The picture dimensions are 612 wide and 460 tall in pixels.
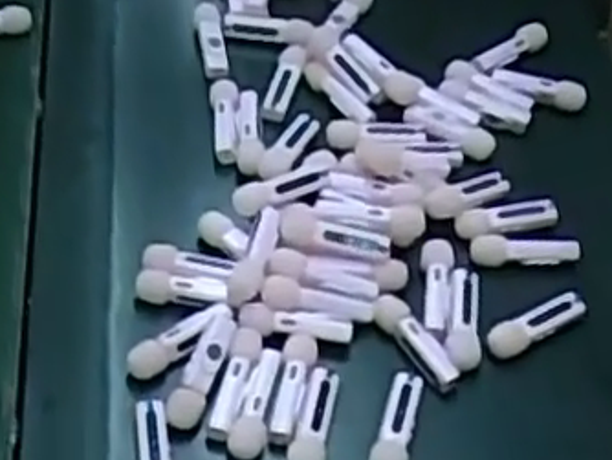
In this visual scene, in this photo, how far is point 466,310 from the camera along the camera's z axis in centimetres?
69.4

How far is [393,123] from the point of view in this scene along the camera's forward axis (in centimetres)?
76.8

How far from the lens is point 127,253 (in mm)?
679

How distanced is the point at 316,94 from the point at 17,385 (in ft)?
0.933

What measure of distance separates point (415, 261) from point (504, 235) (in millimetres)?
62

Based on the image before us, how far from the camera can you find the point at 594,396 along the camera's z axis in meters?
0.656

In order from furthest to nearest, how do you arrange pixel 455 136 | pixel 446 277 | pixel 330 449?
1. pixel 455 136
2. pixel 446 277
3. pixel 330 449

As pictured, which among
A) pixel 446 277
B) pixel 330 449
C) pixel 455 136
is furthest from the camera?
pixel 455 136

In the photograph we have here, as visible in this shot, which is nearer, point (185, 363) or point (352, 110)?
point (185, 363)

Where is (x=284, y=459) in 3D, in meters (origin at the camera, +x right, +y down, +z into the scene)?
(-0.012, 0.125, 0.630)

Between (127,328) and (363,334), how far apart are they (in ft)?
0.450

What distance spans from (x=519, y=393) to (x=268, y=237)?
0.169m

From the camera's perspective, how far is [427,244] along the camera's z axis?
2.302 ft

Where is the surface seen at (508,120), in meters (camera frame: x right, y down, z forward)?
(0.138, -0.075, 0.787)

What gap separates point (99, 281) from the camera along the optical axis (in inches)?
27.00

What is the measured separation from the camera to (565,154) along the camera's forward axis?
77.3cm

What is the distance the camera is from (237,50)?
2.737 feet

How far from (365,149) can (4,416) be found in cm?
28.3

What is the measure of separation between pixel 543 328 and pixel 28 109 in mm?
385

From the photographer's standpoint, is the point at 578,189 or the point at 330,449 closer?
the point at 330,449

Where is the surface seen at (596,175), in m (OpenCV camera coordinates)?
(0.192, -0.037, 0.764)

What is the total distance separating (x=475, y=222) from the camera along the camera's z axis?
725mm

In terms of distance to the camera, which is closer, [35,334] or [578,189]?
[35,334]
